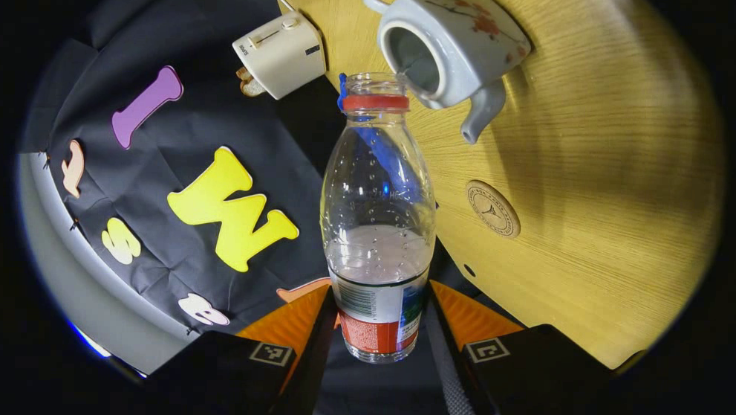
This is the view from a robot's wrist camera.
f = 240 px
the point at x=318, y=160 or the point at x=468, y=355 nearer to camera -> The point at x=468, y=355
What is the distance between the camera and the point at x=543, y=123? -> 11 centimetres
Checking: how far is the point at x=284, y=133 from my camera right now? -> 59 centimetres
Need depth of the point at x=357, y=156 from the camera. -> 10 centimetres
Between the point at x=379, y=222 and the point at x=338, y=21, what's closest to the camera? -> The point at x=379, y=222
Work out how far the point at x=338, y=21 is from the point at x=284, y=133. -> 40 centimetres
